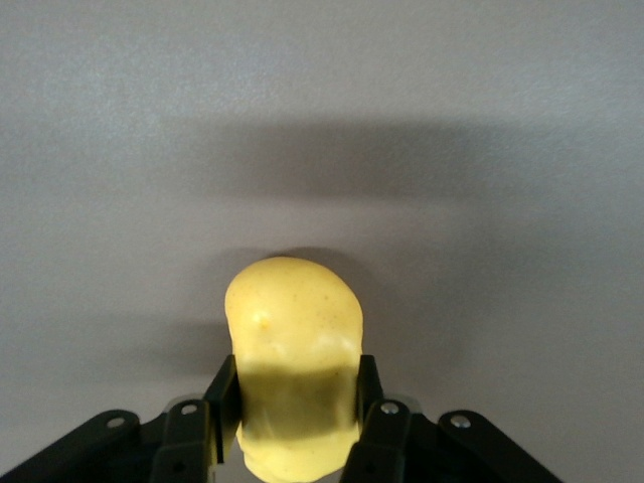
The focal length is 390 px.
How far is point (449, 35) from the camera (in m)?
0.13
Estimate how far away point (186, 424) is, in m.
0.11
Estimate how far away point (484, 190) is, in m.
0.14
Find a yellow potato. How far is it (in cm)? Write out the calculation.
Location: (293, 323)
Endpoints: (238, 374), (359, 363)
Size in the image = sqrt((359 - 238)^2 + (374 - 363)^2) = 121 px
Physical size: about 4.4 cm
Distance = focal length * physical size / size in the image = 390 * 4.4 / 121 = 14.2 cm
